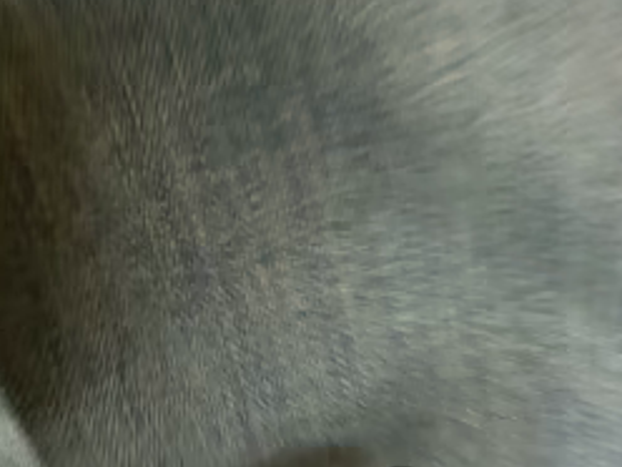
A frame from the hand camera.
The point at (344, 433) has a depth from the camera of 15.8cm.
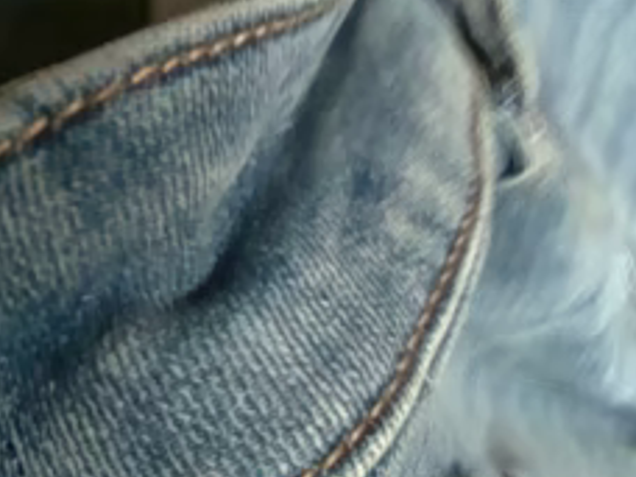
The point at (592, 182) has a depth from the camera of 32.0cm.
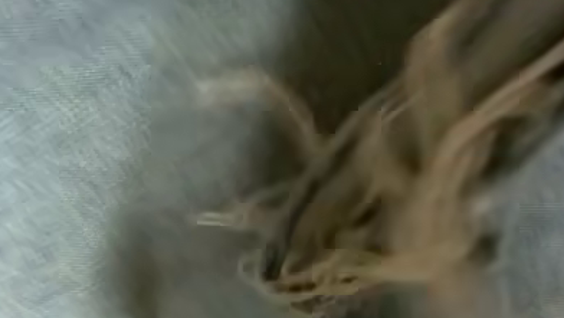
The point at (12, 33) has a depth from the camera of 8.6cm.
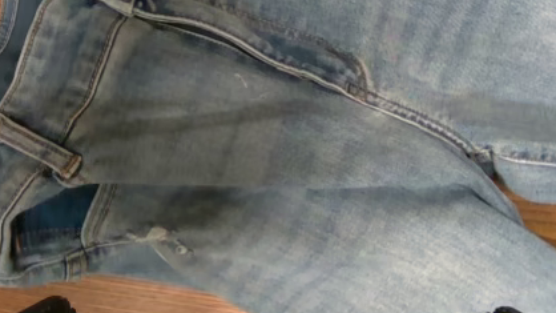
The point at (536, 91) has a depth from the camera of 29.3cm.
